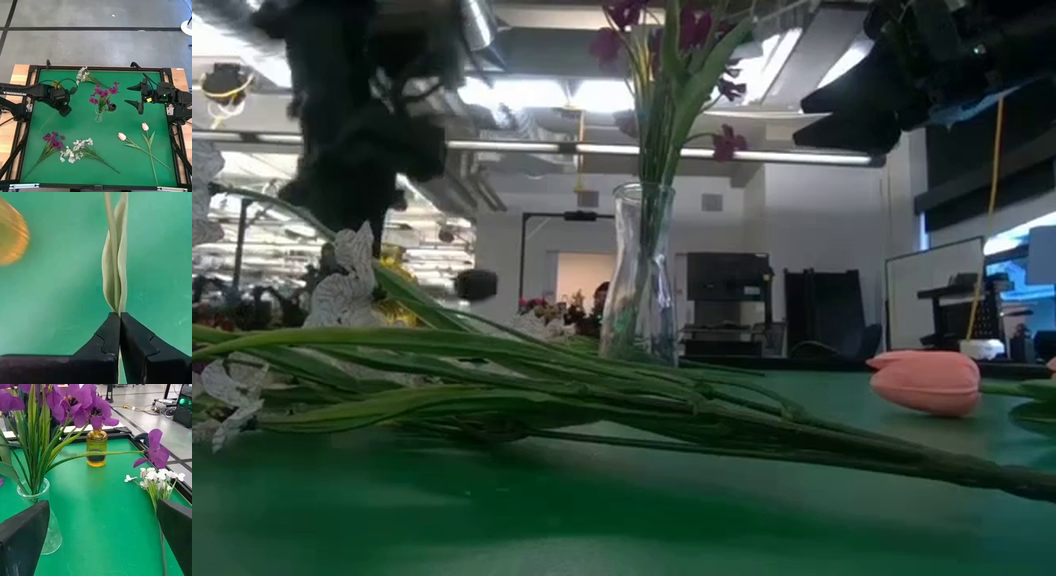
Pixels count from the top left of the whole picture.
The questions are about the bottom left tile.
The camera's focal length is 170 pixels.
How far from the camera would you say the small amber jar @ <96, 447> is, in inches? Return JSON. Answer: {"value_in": 20.7}
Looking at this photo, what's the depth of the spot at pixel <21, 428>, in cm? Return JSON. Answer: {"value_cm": 19.5}
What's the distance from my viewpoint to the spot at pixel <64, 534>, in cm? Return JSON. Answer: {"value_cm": 35.7}
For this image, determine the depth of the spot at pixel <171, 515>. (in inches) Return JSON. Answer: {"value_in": 3.6}
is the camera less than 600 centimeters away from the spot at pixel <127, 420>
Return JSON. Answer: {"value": true}
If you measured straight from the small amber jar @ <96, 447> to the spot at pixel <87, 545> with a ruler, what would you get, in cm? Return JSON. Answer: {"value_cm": 29.2}
